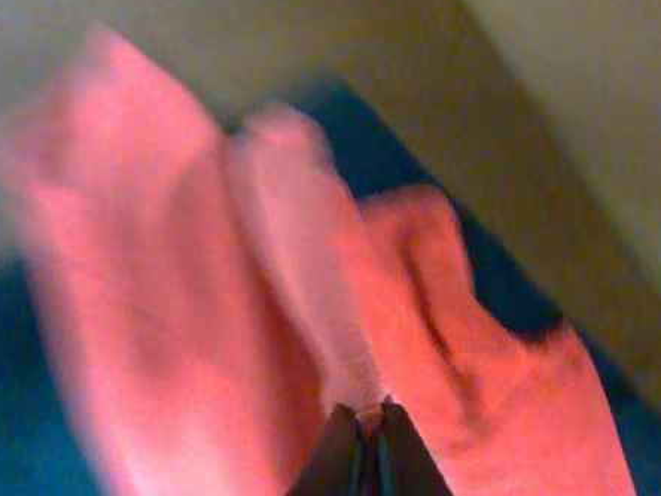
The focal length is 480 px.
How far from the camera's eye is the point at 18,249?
0.284 m

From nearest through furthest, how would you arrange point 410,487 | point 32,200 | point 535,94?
point 410,487 < point 32,200 < point 535,94

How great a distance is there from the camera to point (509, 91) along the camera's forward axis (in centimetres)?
35.4

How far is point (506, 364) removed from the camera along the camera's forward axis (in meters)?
0.267

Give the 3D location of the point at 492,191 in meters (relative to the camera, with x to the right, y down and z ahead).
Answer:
(0.110, -0.038, 0.320)

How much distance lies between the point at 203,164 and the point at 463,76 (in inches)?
7.91

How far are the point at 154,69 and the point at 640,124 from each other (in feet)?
1.038

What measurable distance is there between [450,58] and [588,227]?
162mm

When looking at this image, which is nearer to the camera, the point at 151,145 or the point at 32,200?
the point at 32,200

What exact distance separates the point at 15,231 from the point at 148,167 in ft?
0.265

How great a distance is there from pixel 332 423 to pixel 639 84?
0.289 metres

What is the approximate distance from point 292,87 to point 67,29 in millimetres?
160

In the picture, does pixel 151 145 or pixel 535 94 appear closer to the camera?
pixel 151 145

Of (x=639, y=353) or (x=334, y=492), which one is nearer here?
(x=334, y=492)

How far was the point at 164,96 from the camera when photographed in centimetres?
33.3

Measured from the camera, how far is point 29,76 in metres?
0.329

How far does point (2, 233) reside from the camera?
0.288 meters

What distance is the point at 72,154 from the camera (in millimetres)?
310

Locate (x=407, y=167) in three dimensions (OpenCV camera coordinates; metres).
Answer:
(0.053, -0.054, 0.325)

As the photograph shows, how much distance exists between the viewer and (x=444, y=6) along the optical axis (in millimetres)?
385

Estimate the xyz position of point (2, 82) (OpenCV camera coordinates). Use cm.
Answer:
(-21.0, -10.6, 32.6)

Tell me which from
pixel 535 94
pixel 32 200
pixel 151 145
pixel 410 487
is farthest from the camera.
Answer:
pixel 535 94

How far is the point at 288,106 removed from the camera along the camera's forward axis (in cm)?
33.6
